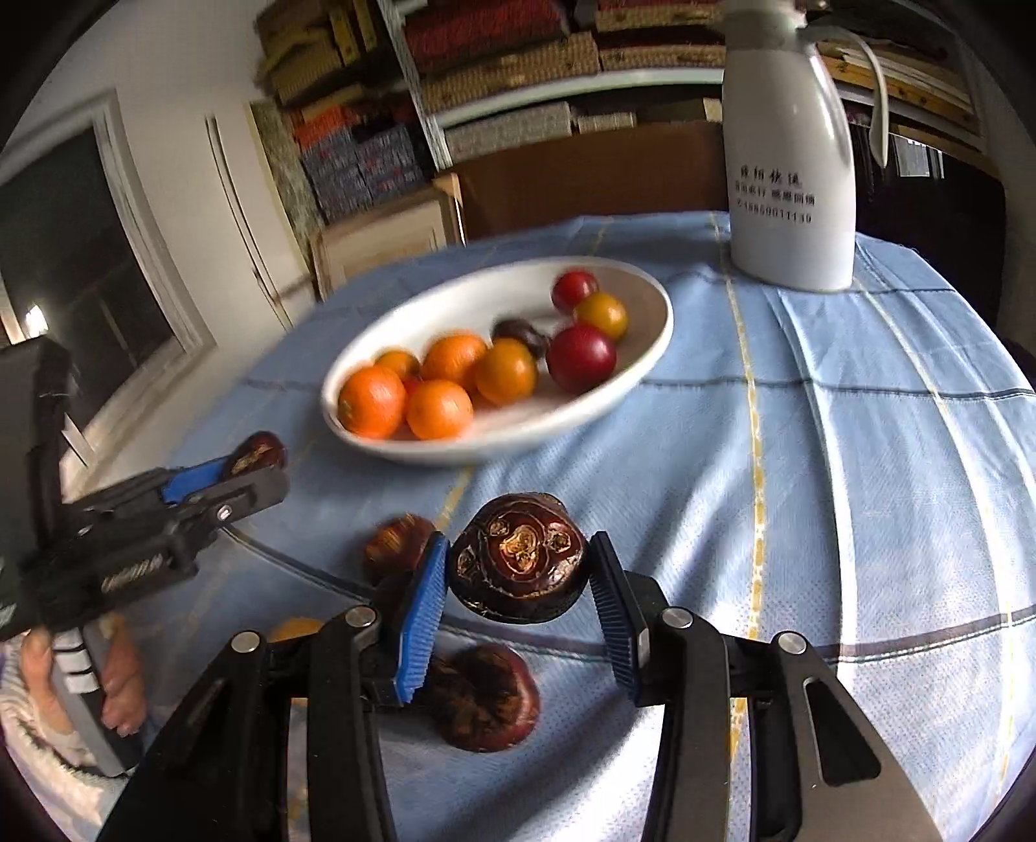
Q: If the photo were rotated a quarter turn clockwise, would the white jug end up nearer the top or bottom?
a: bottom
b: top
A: a
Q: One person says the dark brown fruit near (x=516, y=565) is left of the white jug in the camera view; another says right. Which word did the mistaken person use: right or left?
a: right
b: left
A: a
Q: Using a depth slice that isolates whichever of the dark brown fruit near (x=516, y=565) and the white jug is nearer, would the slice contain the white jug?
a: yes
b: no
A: b
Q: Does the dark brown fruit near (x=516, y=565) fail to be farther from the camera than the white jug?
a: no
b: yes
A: b
